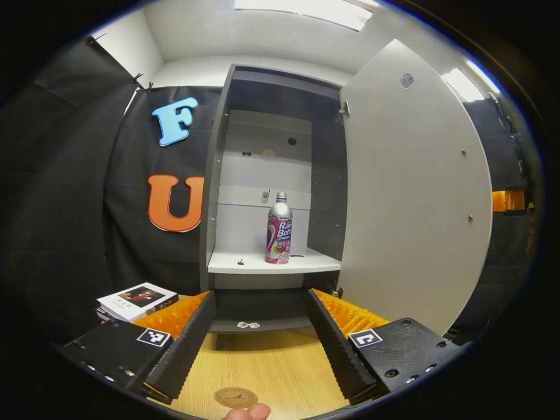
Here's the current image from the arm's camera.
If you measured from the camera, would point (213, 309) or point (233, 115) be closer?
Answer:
Point (213, 309).
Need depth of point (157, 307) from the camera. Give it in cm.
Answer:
Around 39.3 centimeters.
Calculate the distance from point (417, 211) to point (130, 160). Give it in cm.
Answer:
Around 108.9 centimeters.
